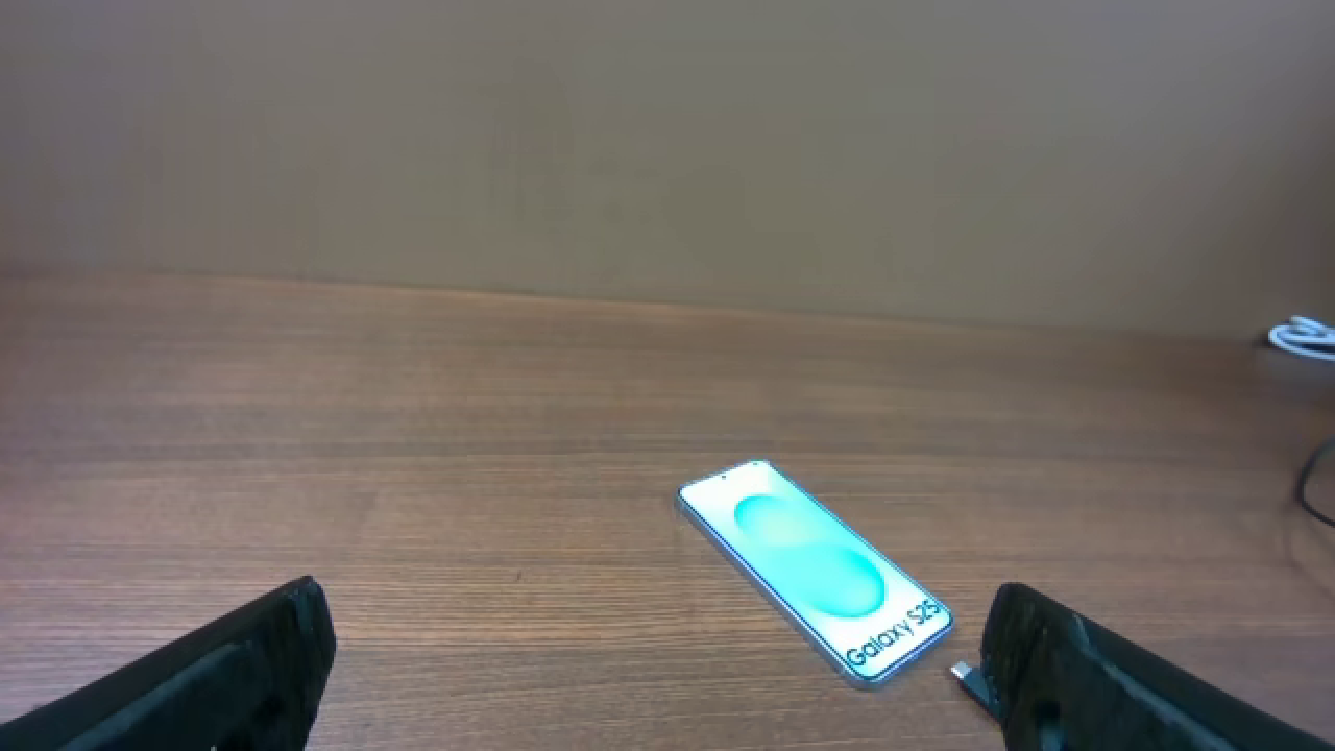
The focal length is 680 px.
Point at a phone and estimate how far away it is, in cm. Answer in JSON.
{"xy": [860, 608], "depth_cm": 32.6}
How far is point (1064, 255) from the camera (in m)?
0.665
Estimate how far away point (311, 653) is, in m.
0.089
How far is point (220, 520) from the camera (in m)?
0.332
